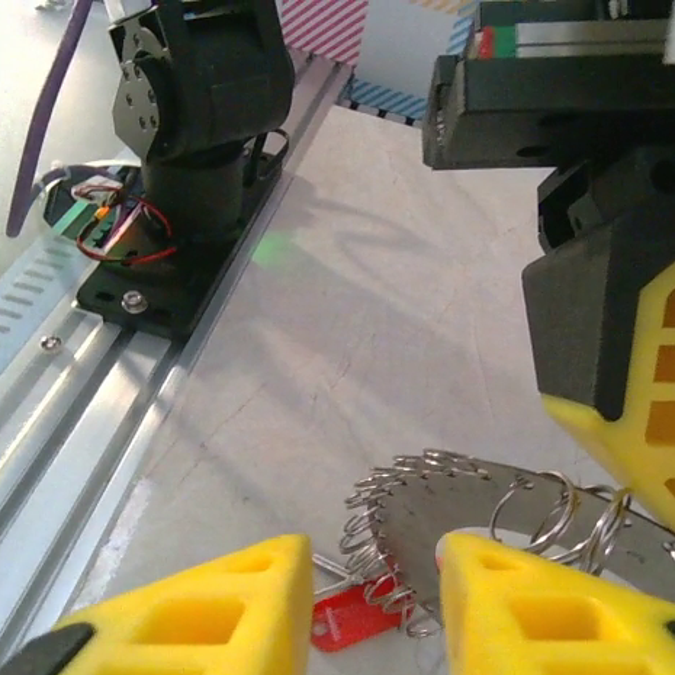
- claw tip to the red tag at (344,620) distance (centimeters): 17
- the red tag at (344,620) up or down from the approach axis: down
